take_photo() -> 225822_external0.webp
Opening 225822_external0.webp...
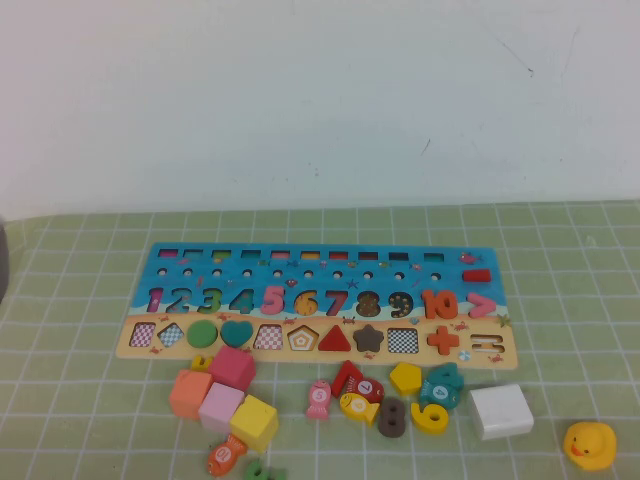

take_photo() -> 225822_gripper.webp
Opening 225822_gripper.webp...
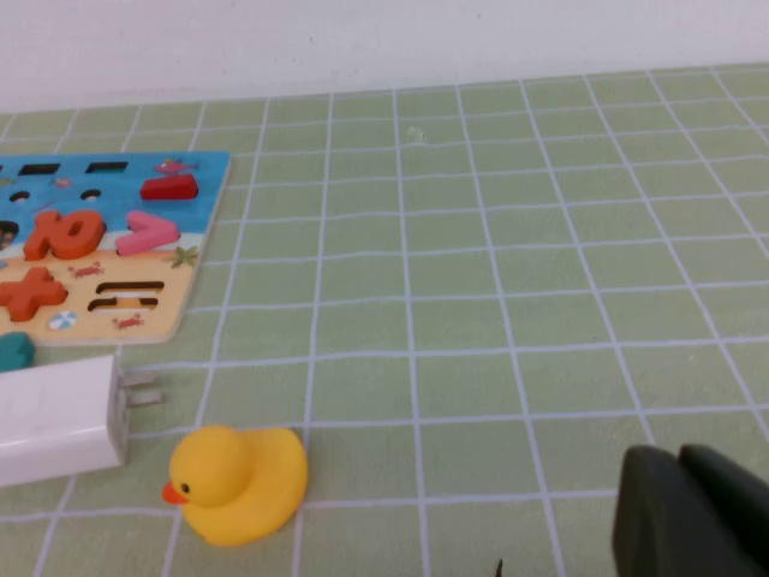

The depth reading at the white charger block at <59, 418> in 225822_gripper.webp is 0.266 m.
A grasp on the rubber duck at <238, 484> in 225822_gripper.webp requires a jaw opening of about 0.046 m.
